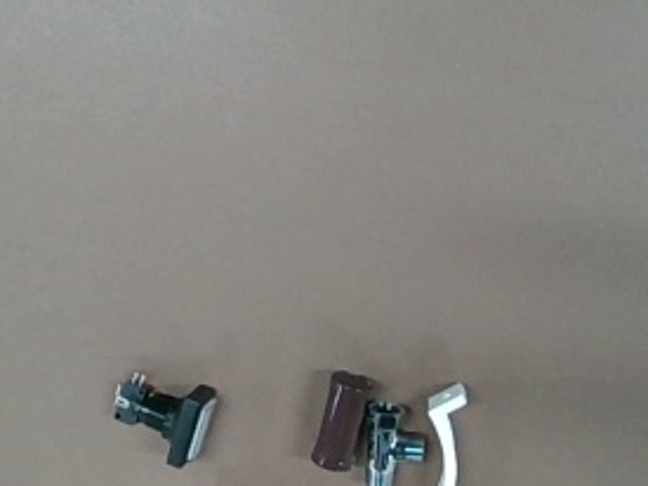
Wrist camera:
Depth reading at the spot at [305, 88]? 585 millimeters
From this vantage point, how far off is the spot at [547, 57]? 577 millimeters
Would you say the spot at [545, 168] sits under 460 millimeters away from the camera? nope
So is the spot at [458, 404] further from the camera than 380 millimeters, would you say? yep
